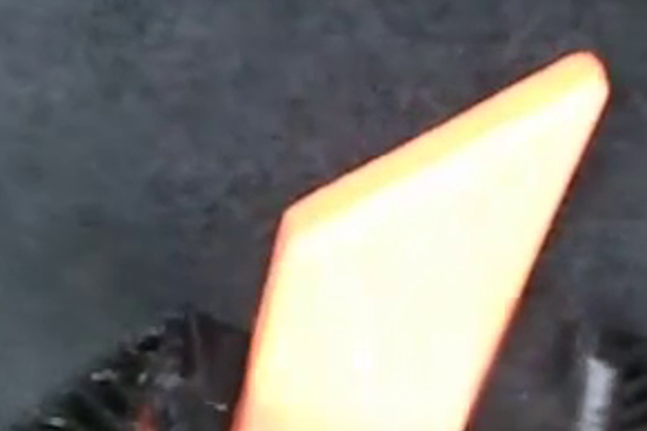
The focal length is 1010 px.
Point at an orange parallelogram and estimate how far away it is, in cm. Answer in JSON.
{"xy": [403, 265], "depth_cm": 10.4}
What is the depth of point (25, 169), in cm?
11.1
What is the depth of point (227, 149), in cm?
10.6
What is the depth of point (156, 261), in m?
0.11
